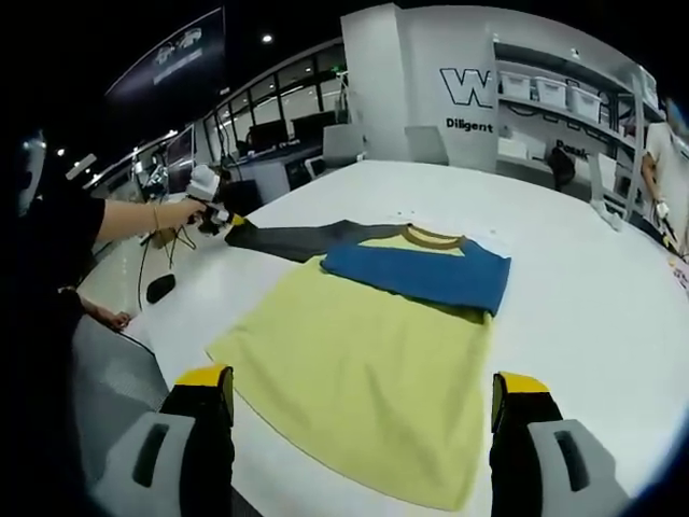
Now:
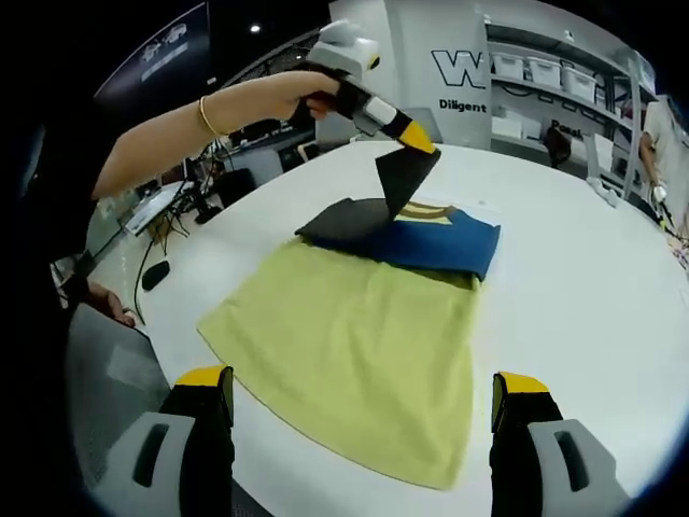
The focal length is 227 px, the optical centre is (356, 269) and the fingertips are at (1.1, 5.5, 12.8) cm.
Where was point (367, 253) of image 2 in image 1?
[382, 284]
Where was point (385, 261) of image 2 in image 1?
[400, 293]
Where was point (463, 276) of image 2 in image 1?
[476, 311]
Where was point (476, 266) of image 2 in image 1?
[488, 302]
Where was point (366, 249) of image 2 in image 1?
[381, 280]
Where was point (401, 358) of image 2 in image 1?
[415, 393]
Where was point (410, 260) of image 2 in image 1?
[425, 293]
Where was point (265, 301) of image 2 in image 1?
[277, 329]
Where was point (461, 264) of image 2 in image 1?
[474, 300]
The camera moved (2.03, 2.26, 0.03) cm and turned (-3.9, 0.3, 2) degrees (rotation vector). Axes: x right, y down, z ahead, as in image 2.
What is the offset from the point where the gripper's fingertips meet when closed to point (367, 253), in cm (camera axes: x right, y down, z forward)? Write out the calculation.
In image 1: (382, 284)
Lens distortion: small
Corrected for the turn = (382, 284) rotated by (3.9, -0.3, -2) degrees = (381, 268)
Shift in y = 268 - 253 = 15 px
Pixels from centre = 268 - 269 = -1 px
Depth = (focal length * move down - pixels from centre * move ahead) / shift = (227 * 2.26 - (-1) * 0.03) / 15 = (513.02 - (-0.03)) / 15 = 513.05 / 15 = 34.2 cm
Right of the camera = (x - centre x) * depth / focal length = (367 - 356) * 34.2 / 227 = 1.7 cm
Down from the camera = (y - centre y) * depth / focal length = (253 - 269) * 34.2 / 227 = -2.4 cm
Offset = (right, down, depth) - fingertips = (1.7, -2.4, 34.2) - (1.1, 5.5, 12.8) = (0.6, -7.9, 21.4) cm
Is that point where the fingertips would close? no
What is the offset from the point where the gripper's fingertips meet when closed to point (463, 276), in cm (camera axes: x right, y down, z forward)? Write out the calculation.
In image 1: (476, 311)
Lens distortion: too large to triangulate
Depth by eye ≈ 28.1 cm
Right of the camera ≈ 14.3 cm
Down from the camera ≈ 0.9 cm
Offset = (right, down, depth) - fingertips = (14.3, 0.9, 28.1) - (1.1, 5.5, 12.8) = (13.2, -4.6, 15.3) cm
Is that point where the fingertips would close? no
